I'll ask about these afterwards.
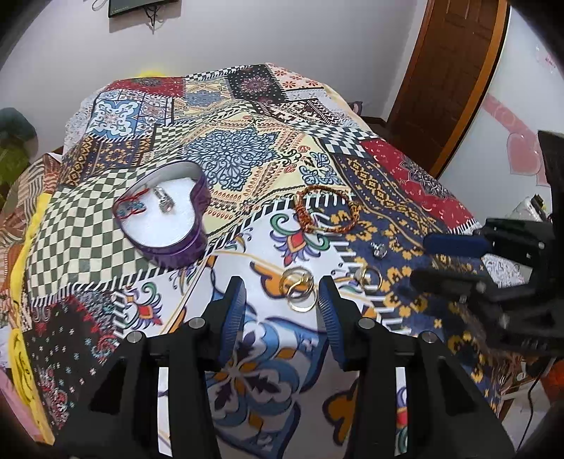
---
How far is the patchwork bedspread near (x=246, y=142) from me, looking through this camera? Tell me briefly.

It's roughly 264 mm from the lens.

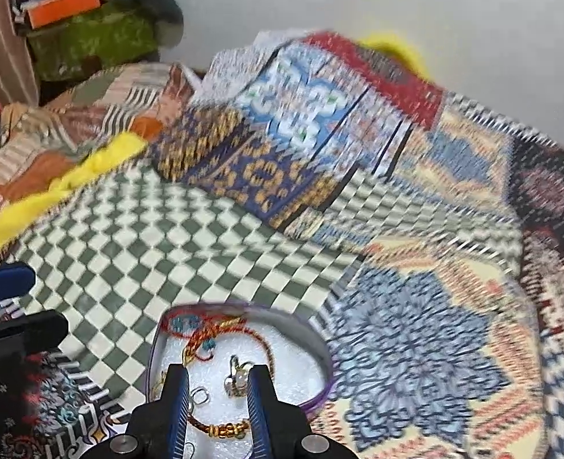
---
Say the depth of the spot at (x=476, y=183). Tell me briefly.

It's roughly 445 mm from the lens.

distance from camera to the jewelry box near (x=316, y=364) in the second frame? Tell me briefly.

I'd estimate 177 mm.

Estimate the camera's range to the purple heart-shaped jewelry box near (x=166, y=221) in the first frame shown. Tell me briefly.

171 mm or so.

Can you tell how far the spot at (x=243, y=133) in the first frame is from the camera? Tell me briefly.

Estimated at 283 mm.

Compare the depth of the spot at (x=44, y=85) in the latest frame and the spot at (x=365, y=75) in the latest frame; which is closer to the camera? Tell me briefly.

The spot at (x=365, y=75) in the latest frame is nearer.

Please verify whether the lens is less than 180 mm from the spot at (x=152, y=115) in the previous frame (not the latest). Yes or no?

No

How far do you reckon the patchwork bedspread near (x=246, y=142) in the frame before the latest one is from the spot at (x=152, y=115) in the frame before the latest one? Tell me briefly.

I'd say 295 mm.

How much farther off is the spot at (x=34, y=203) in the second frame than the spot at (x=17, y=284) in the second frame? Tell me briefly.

210 mm, approximately.

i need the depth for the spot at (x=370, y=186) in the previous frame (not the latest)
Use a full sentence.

The spot at (x=370, y=186) in the previous frame (not the latest) sits about 240 mm away.

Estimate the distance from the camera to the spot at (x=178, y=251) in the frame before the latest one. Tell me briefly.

Roughly 154 mm.

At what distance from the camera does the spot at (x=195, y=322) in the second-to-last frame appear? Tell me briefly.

Its depth is about 74 mm.

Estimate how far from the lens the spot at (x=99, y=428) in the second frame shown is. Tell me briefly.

Approximately 165 mm.

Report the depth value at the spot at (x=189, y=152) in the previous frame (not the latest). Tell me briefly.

About 243 mm.

